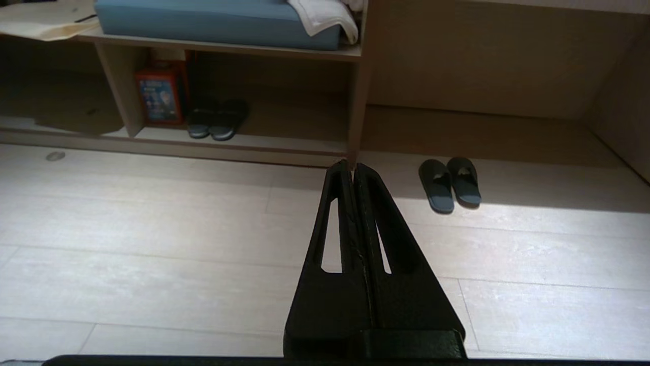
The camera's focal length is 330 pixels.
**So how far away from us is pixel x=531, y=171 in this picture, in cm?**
129.2 cm.

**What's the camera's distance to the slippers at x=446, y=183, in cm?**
118.5 cm.

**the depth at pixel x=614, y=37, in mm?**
1364 mm.

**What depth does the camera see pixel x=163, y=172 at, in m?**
1.153 m.

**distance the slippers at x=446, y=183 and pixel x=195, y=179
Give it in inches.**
35.1 in.

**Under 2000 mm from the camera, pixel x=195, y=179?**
Yes.

